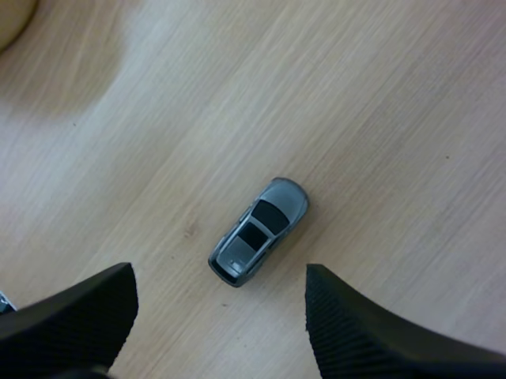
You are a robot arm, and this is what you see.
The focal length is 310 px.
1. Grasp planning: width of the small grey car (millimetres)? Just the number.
23
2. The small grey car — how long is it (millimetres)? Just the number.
65
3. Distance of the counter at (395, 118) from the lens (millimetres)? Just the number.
175
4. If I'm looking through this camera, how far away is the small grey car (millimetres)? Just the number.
161
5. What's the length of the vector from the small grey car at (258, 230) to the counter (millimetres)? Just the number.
101
